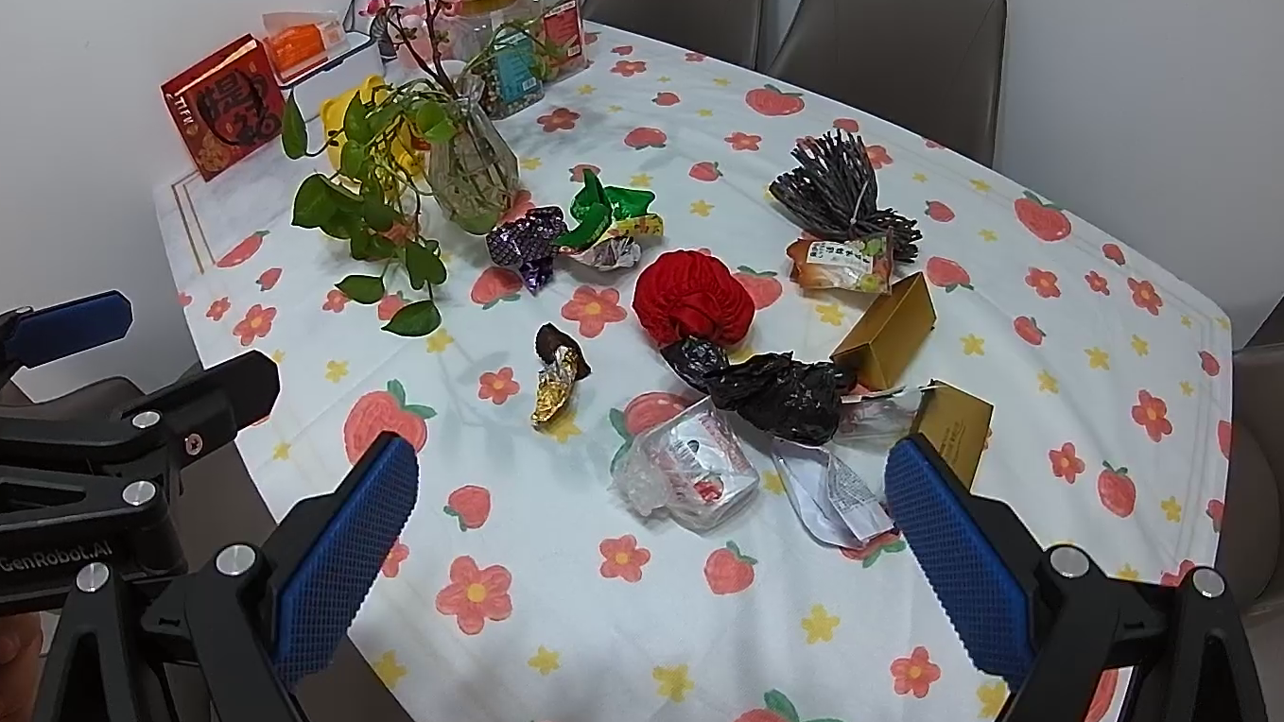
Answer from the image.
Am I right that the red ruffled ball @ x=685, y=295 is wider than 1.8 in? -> Yes
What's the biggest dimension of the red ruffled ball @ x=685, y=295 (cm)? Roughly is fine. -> 9
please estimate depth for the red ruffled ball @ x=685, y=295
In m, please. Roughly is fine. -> 0.42
